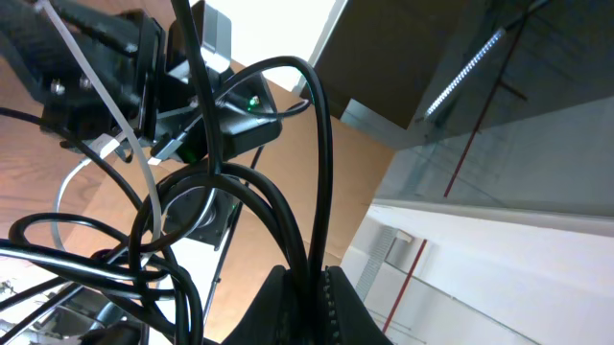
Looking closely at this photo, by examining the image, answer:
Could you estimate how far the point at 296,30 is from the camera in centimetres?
71.0

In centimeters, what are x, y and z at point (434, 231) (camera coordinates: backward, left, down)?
(-212.5, -85.3, 40.0)

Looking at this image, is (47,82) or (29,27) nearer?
(29,27)

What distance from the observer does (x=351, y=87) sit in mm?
1046

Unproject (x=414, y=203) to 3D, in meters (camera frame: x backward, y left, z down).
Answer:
(-2.068, -0.701, 0.204)

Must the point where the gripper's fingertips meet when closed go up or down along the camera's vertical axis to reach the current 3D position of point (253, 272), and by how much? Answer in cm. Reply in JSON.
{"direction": "down", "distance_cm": 29.1}

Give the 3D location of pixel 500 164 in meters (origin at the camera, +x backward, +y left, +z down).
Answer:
(-1.771, -1.093, -0.049)

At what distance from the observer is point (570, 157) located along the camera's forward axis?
133.1 centimetres

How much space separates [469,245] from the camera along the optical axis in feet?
6.19

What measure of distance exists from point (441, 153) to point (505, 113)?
0.50 meters

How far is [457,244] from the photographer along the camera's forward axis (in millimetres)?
2056

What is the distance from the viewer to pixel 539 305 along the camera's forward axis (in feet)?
4.92

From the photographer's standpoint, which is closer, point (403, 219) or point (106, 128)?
point (106, 128)

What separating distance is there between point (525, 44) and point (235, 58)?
212.7 cm

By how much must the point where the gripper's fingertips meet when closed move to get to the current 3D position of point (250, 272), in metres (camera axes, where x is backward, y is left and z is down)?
(-0.917, 0.189, 0.291)

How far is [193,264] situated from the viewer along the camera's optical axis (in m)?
0.31

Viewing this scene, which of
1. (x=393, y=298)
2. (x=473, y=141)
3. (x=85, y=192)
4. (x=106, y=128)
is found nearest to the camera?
(x=106, y=128)

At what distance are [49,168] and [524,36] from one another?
107.27 inches

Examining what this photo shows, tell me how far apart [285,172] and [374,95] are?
0.40 metres

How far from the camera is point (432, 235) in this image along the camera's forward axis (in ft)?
7.44

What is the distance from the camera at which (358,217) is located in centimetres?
106.8

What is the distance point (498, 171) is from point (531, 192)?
37.0 centimetres

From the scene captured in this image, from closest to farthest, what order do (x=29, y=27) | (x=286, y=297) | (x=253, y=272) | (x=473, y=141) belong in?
(x=286, y=297), (x=29, y=27), (x=253, y=272), (x=473, y=141)

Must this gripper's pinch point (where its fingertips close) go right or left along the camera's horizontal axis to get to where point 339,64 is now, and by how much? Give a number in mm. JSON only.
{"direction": "right", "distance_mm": 99}

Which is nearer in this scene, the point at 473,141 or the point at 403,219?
the point at 473,141

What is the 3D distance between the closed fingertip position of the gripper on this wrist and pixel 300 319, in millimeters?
14

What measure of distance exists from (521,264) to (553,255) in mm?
380
